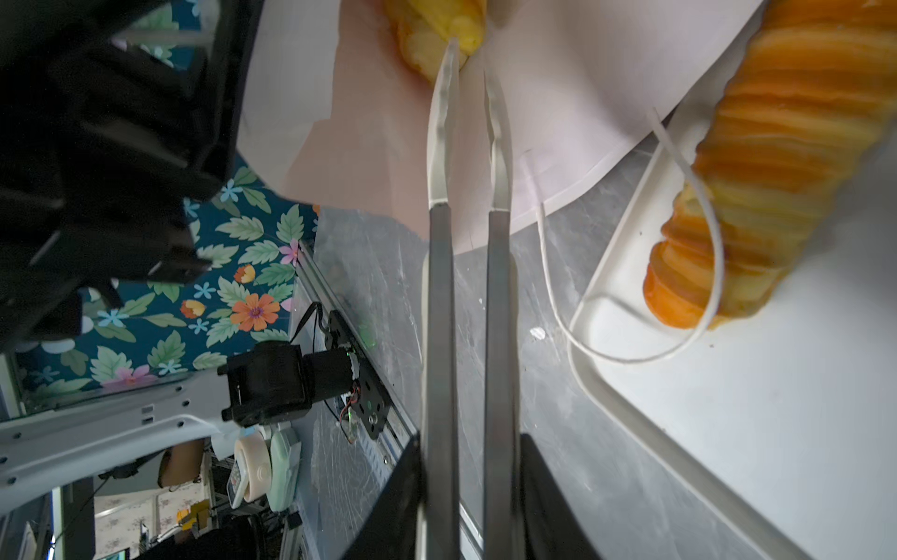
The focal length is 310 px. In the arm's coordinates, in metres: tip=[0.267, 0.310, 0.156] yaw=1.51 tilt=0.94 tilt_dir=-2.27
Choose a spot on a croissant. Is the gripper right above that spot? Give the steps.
Croissant: at (808, 106)
Going straight down, the gripper lands at: (635, 365)
Gap right in the image ≈ 0.074 m
Gap up in the image ≈ 0.108 m
Image right, in the arm's axes = (cos(yaw), sin(yaw)) = (cos(1.51), sin(1.51)) = (0.061, 0.998)
Image up, in the arm's axes = (-sin(yaw), cos(yaw)) = (-0.998, 0.061)
Move = gap right × image right + gap up × image up = 0.074 × (0.061, 0.998) + 0.108 × (-0.998, 0.061) = (-0.103, 0.080) m
Target = tip + move = (0.267, 0.310) + (-0.103, 0.080) = (0.164, 0.390) m
Length of the move = √((-0.103)² + 0.080²) = 0.130 m
Lined up (within 0.02 m)? 0.130 ≥ 0.02, so no
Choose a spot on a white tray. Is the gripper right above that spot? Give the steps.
White tray: at (764, 415)
Going straight down, the gripper lands at: (635, 365)
Gap right in the image ≈ 0.056 m
Gap up in the image ≈ -0.012 m
Image right, in the arm's axes = (cos(yaw), sin(yaw)) = (cos(1.51), sin(1.51)) = (0.061, 0.998)
Image up, in the arm's axes = (-sin(yaw), cos(yaw)) = (-0.998, 0.061)
Move = gap right × image right + gap up × image up = 0.056 × (0.061, 0.998) + (-0.012) × (-0.998, 0.061) = (0.015, 0.055) m
Target = tip + move = (0.267, 0.310) + (0.015, 0.055) = (0.282, 0.365) m
Length of the move = √(0.015² + 0.055²) = 0.057 m
Lined up (within 0.02 m)? 0.057 ≥ 0.02, so no
